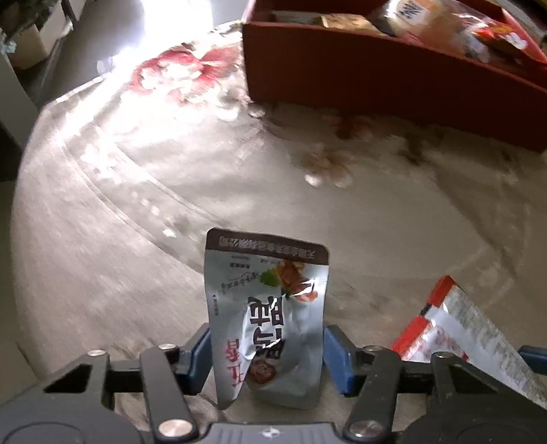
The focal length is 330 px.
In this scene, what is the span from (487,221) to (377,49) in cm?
14.0

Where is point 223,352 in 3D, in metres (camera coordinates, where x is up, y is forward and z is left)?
(-0.056, 0.130, 0.022)

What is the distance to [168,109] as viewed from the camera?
237 millimetres

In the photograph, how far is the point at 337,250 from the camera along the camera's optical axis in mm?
184

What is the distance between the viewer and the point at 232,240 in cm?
14.4

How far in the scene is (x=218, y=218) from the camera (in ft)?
0.631

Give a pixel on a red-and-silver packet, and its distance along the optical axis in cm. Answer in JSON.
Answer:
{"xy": [472, 338], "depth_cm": 13.9}

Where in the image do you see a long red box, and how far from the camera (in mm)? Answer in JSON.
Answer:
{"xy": [398, 72], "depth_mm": 198}

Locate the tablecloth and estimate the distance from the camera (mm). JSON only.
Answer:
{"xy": [137, 198], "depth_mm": 199}

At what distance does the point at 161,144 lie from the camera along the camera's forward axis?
0.720 feet

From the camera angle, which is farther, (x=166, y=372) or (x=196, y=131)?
(x=196, y=131)

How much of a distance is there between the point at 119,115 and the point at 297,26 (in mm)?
155

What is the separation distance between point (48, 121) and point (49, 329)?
0.192m

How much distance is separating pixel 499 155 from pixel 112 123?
12.67 inches

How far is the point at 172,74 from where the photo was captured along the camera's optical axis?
0.258m

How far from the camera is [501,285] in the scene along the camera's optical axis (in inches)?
6.86

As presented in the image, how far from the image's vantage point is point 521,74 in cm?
23.0

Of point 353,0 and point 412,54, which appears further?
point 353,0

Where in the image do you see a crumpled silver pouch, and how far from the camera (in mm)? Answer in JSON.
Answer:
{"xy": [267, 316], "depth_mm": 140}

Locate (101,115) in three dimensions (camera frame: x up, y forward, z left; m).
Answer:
(0.093, 0.236, 0.143)

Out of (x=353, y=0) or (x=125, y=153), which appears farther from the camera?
(x=353, y=0)
